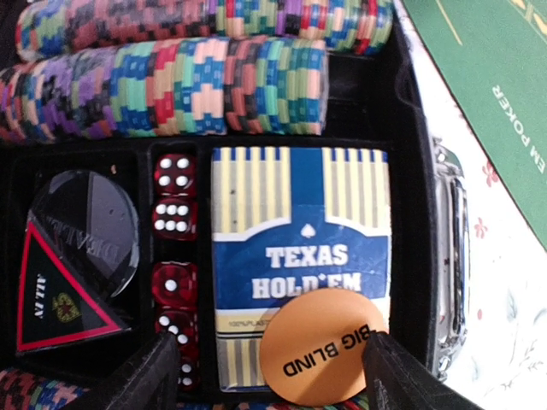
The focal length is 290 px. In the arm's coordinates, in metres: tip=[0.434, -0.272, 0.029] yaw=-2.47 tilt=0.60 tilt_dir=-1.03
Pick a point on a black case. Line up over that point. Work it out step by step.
Black case: pixel (374, 111)
Going straight down, the gripper lands at: (272, 348)
Gap right in the image ~ 0.049 m
Gap up in the image ~ 0.097 m
Image right, in the arm's axes = (cos(yaw), sin(yaw)) = (cos(-2.47), sin(-2.47)) = (-0.783, -0.622)
Image up, in the arm's axes = (-sin(yaw), cos(yaw)) = (0.622, -0.783)
Move = gap right * image right + gap up * image up = 0.049 * (-0.783, -0.622) + 0.097 * (0.622, -0.783) = (0.022, -0.106) m
Goal = tip + move = (0.434, -0.272) + (0.022, -0.106) = (0.456, -0.378) m
Length of the move = sqrt(0.022**2 + (-0.106)**2) = 0.108 m
Lined up already (within 0.02 m)? 0.108 >= 0.02, so no
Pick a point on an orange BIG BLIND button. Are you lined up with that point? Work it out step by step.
Orange BIG BLIND button: pixel (314, 341)
Going straight down, the gripper lands at: (272, 348)
Gap right in the image ~ 0.015 m
Gap up in the image ~ 0.002 m
Image right, in the arm's axes = (cos(yaw), sin(yaw)) = (cos(-2.47), sin(-2.47)) = (-0.783, -0.622)
Image up, in the arm's axes = (-sin(yaw), cos(yaw)) = (0.622, -0.783)
Move = gap right * image right + gap up * image up = 0.015 * (-0.783, -0.622) + 0.002 * (0.622, -0.783) = (-0.011, -0.011) m
Goal = tip + move = (0.434, -0.272) + (-0.011, -0.011) = (0.423, -0.283) m
Length of the move = sqrt((-0.011)**2 + (-0.011)**2) = 0.016 m
Lined up (within 0.02 m)? 0.016 < 0.02, so yes
